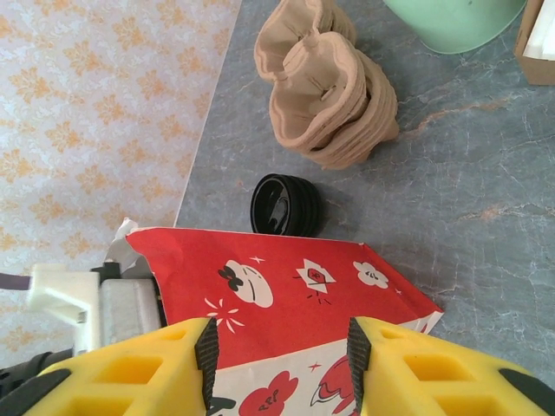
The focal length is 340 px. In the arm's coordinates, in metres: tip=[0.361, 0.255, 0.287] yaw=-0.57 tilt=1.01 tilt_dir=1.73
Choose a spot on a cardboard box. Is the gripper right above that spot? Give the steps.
Cardboard box: pixel (538, 71)
Spot straight below the gripper: (521, 300)
Gap right in the image ≈ 0.042 m
Gap up in the image ≈ 0.171 m
Image right, in the arm's axes = (cos(yaw), sin(yaw)) = (cos(-0.57), sin(-0.57)) = (0.842, -0.540)
Image up, in the arm's axes = (-sin(yaw), cos(yaw)) = (0.540, 0.842)
Move = gap right * image right + gap up * image up = 0.042 * (0.842, -0.540) + 0.171 * (0.540, 0.842) = (0.128, 0.121) m
Target = tip + move = (0.361, 0.255) + (0.128, 0.121) = (0.489, 0.376) m
Distance to move = sqrt(0.128^2 + 0.121^2) = 0.176 m
Lined up (within 0.02 m)? 0.176 >= 0.02, so no
